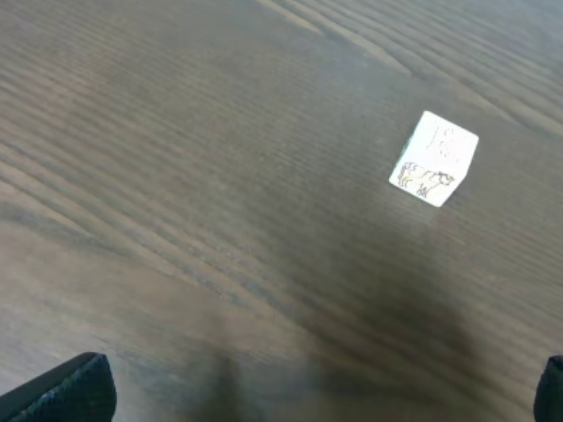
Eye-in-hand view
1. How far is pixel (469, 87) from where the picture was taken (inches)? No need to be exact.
I'd say 11 inches.
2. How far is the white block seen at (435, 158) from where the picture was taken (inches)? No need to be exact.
I'd say 8 inches.
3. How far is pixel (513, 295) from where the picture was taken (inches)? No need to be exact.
I'd say 8 inches.
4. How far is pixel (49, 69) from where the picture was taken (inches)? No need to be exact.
I'd say 10 inches.
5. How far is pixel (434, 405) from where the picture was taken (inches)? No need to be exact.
I'd say 7 inches.
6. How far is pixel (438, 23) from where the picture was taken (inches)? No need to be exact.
I'd say 12 inches.
